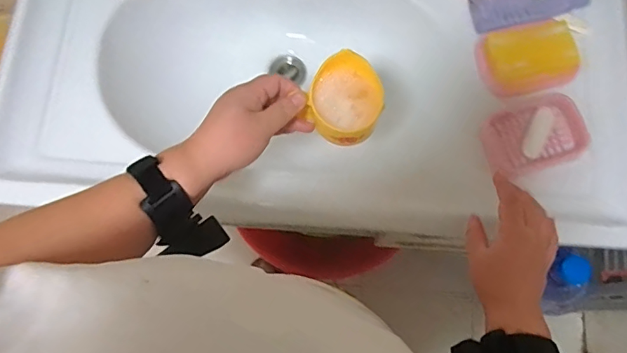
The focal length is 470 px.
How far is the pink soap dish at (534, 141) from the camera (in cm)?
60.1
